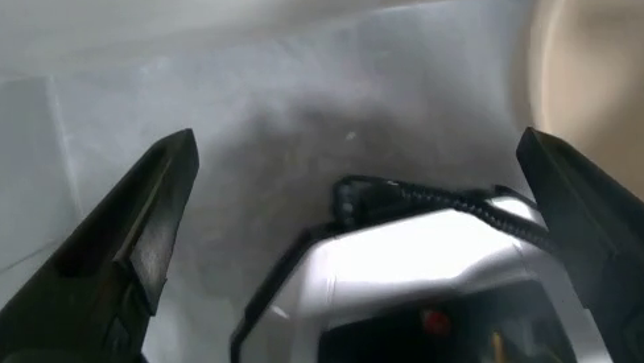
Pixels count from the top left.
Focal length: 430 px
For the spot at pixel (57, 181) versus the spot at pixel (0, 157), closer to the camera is the spot at pixel (0, 157).
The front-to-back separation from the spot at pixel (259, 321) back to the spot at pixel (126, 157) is 0.139m.
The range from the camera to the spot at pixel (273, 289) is 0.473m.
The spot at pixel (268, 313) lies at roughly 0.472m from the camera.
